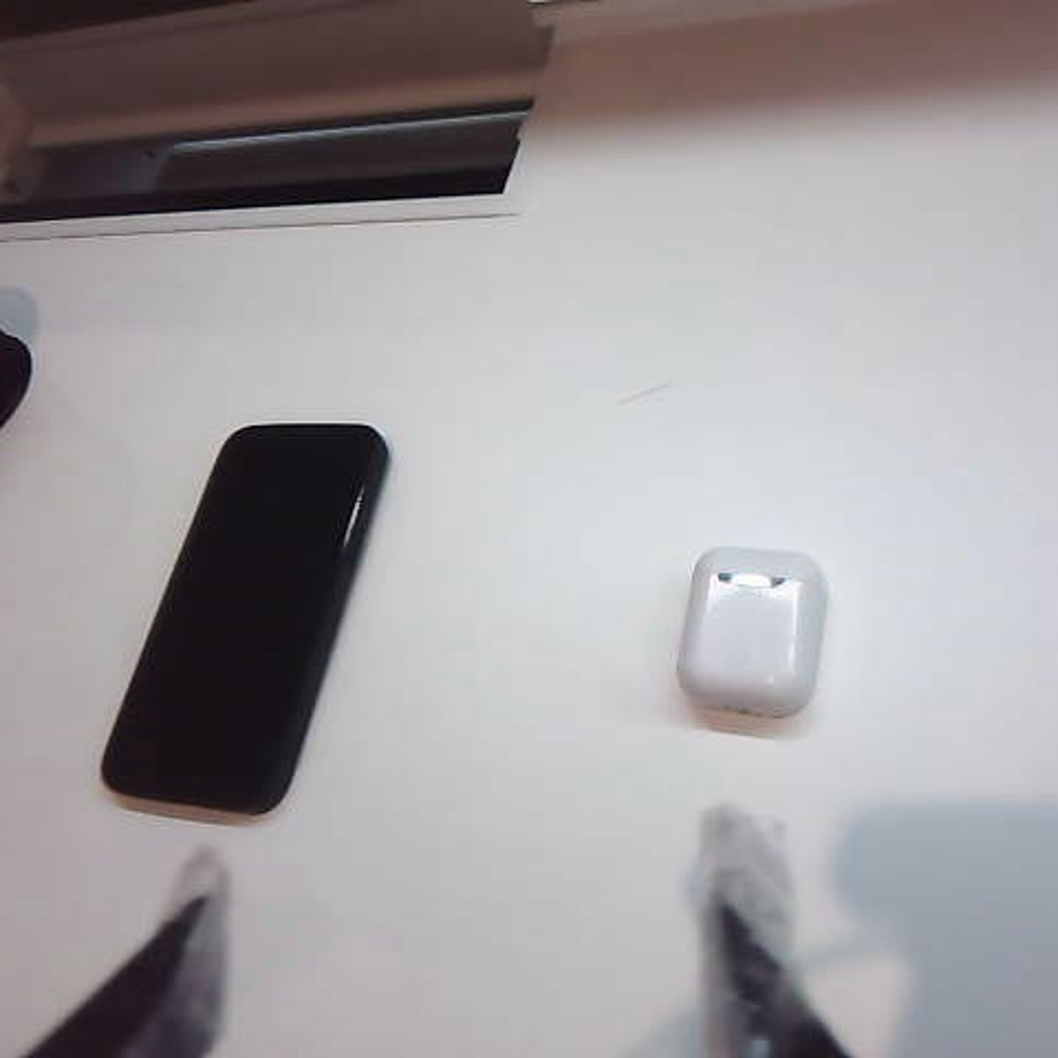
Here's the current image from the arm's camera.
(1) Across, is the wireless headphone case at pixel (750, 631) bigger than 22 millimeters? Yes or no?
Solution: Yes
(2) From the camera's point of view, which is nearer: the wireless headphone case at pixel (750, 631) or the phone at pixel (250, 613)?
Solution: The wireless headphone case
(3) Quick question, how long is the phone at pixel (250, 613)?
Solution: ~16.7 centimeters
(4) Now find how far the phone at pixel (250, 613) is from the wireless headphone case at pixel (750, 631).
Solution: ~19.9 centimeters
